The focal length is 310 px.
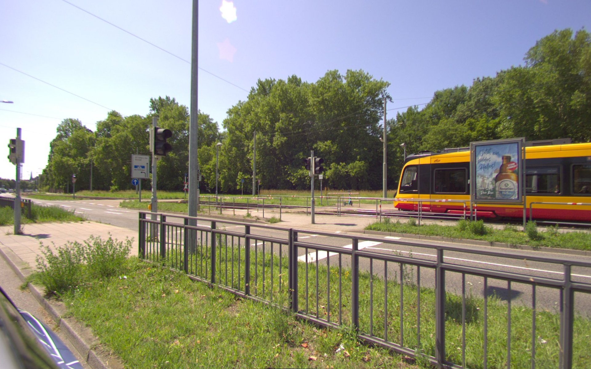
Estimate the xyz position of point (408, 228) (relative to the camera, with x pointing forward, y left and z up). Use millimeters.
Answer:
(10705, -4090, -1547)

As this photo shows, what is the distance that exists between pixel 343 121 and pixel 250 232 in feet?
176

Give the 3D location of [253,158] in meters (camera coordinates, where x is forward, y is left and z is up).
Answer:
(57.05, 6.93, 4.48)

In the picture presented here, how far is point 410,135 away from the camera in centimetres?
6890

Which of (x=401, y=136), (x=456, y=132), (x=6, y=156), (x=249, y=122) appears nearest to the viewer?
(x=6, y=156)

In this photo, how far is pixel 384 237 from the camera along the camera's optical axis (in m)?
10.3

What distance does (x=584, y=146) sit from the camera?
1227cm

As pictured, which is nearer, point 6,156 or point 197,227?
point 6,156

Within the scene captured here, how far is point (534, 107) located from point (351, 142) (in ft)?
83.9

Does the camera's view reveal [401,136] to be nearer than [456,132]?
No

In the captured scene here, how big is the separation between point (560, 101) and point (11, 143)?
58.4 m

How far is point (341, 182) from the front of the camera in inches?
2019

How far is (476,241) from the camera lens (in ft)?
29.6

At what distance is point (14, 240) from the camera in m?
8.69

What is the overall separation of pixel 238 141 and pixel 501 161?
5614 centimetres

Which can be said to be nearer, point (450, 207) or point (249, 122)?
point (450, 207)

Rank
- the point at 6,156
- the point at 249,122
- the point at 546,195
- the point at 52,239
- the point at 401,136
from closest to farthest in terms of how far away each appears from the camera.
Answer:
the point at 52,239 → the point at 6,156 → the point at 546,195 → the point at 249,122 → the point at 401,136

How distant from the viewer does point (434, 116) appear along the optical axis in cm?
6506

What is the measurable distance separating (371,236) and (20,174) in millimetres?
11696

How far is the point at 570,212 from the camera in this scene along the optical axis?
12.5m

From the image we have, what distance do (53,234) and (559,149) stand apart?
751 inches

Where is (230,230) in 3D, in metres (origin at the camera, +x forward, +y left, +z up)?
(12.05, 2.39, -1.79)

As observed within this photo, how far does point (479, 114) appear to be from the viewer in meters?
52.4
